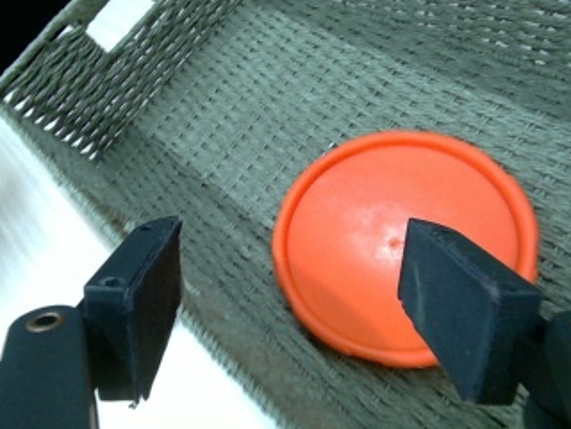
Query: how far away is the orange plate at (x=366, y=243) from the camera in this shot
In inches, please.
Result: around 9.6 in
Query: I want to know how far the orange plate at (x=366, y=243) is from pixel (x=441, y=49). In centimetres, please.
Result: around 16.5 cm
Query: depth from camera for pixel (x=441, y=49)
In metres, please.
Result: around 0.299 m
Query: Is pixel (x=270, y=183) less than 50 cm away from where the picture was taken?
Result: yes
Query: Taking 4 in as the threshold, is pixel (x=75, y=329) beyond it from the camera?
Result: no
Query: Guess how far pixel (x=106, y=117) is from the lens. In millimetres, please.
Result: around 344 mm
